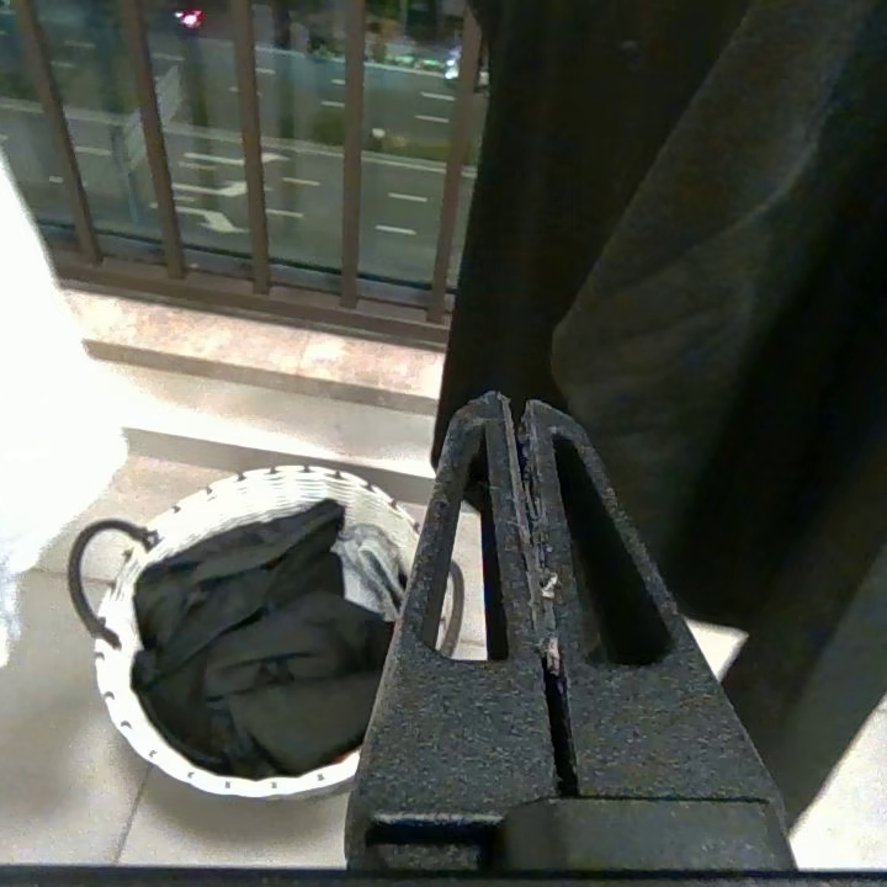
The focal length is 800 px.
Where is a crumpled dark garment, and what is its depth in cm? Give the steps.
Position in the image: (247, 653)
Opposite edges: (141, 702), (367, 610)
Size in the image = √((367 - 141)² + (702 - 610)²) = 244 px
Physical size ≈ 25.4 cm
Distance = focal length · physical size / size in the image = 800 · 25.4 / 244 = 83.3 cm
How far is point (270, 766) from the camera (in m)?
0.802
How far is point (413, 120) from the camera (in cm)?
96.2
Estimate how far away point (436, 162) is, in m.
1.003
